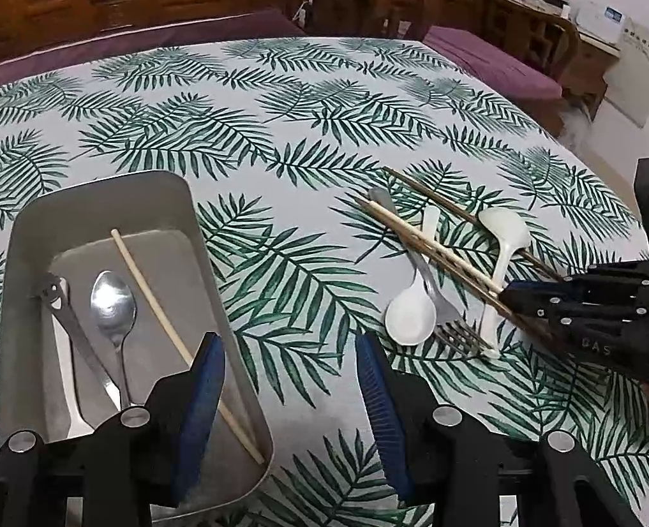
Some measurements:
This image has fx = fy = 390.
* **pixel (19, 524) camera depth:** 4.1 centimetres
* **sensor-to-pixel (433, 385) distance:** 22.8 centimetres
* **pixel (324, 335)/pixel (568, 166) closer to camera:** pixel (324, 335)
